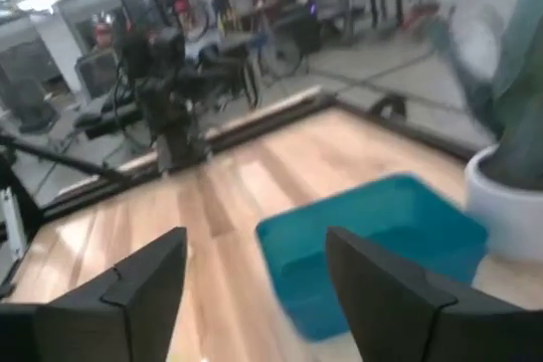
(1) how far forward along the gripper's pointing direction is the white pot at column 510, row 209 relative to the finger tips
(in inches) Answer in JSON.
Solution: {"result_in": 6.5}
(2) How far do the fingertips need to slide left or right to match up with the white pot at column 510, row 209, in inches? Answer in JSON. Count right as positive.
Solution: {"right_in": 9.5}
